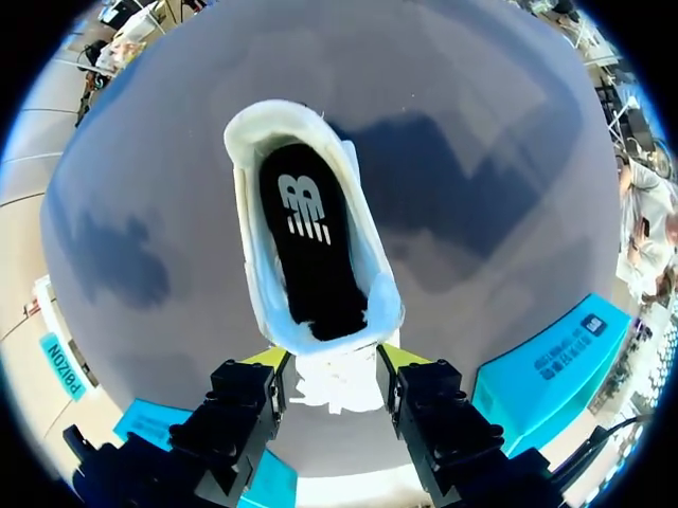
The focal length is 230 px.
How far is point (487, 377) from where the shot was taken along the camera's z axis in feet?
0.779

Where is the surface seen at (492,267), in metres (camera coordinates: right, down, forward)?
(0.183, 0.009, 0.219)

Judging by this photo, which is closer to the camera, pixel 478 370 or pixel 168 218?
pixel 168 218

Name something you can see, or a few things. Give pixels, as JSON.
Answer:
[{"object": "shoe tongue", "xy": [334, 384]}]

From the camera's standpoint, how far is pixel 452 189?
0.197 meters

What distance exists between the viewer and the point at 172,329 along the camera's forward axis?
24.1 cm

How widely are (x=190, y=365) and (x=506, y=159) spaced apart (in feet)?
1.671

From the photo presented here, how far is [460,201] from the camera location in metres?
0.200

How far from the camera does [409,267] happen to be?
218mm

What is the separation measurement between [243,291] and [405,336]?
188mm

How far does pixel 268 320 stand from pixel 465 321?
0.767 ft

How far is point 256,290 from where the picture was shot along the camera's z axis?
0.122m

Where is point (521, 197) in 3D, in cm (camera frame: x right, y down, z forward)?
(22.4, -7.5, 19.6)

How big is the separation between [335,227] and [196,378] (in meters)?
0.322

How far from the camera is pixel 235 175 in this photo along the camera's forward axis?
0.360ft

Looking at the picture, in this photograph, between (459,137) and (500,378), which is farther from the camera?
(500,378)

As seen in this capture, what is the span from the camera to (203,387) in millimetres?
271

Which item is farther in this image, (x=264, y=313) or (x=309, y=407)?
(x=309, y=407)
